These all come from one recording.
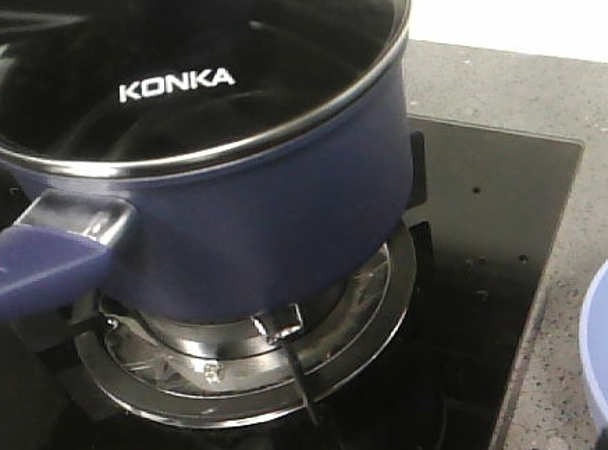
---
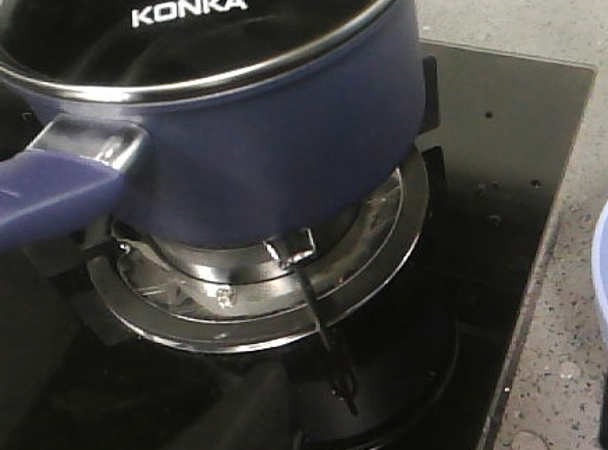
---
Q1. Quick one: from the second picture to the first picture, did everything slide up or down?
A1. down

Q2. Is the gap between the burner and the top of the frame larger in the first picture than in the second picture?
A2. yes

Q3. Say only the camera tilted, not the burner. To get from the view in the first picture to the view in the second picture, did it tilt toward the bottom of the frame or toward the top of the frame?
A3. toward the bottom of the frame

